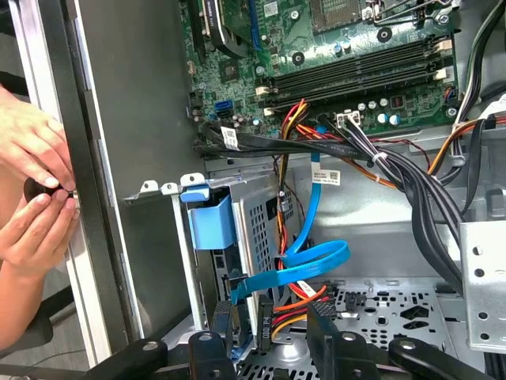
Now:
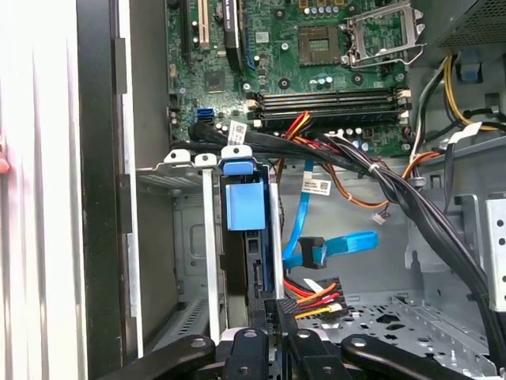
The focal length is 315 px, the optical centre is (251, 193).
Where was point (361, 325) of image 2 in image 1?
[379, 319]
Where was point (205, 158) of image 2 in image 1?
[169, 187]
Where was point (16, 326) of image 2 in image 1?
hidden
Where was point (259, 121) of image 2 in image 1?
[269, 109]
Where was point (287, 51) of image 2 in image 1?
[299, 19]
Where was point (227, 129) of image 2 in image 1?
[244, 119]
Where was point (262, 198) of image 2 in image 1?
[220, 221]
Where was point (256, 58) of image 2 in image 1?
[263, 37]
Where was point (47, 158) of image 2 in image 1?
hidden
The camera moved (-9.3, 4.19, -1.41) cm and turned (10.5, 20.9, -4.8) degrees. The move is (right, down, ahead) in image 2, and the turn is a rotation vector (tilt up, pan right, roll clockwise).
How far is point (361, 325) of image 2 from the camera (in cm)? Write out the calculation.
Same point in image 1: (379, 319)
Lens distortion: small
Corrected for the turn = (379, 319) rotated by (-10.5, -20.9, 4.8) degrees = (250, 386)
Shift in x = 250 − 361 = -111 px
Pixels from centre = 250 − 251 = -1 px
Depth = (focal length × move right − pixels from centre × move ahead) ÷ shift = (315 × (-9.3) − (-1) × (-1.41)) ÷ (-111) = (-2929.5 − 1.41) ÷ (-111) = -2930.91 ÷ (-111) = 26.4 cm
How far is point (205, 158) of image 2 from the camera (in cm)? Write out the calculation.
Same point in image 1: (169, 187)
Lens distortion: small
Corrected for the turn = (169, 187) rotated by (-10.5, -20.9, 4.8) degrees = (22, 236)
Shift in x = 22 − 205 = -183 px
Pixels from centre = 22 − 251 = -229 px
Depth = (focal length × move right − pixels from centre × move ahead) ÷ shift = (315 × (-9.3) − (-229) × (-1.41)) ÷ (-183) = (-2929.5 − 322.89) ÷ (-183) = -3252.39 ÷ (-183) = 17.8 cm
